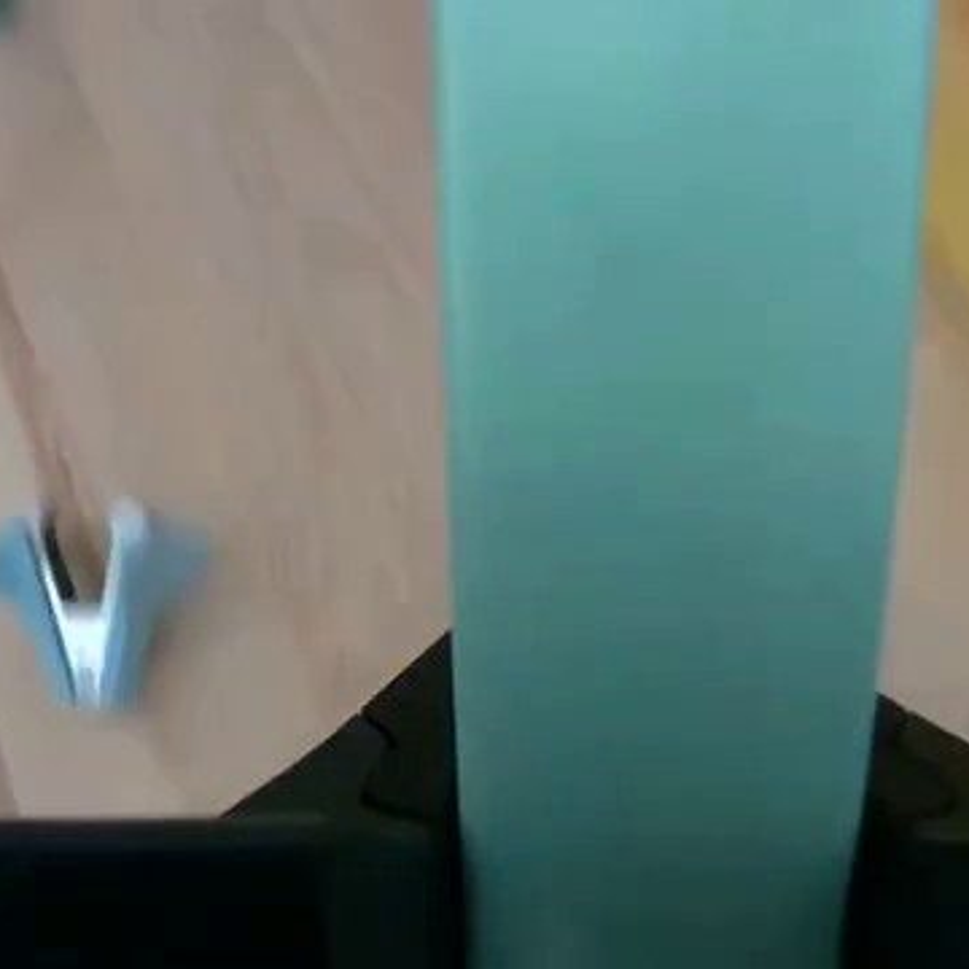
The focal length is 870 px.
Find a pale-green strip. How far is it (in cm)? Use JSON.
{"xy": [679, 135], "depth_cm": 4.7}
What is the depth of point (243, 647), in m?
0.234
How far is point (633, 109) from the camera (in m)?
0.047
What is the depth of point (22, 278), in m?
0.274
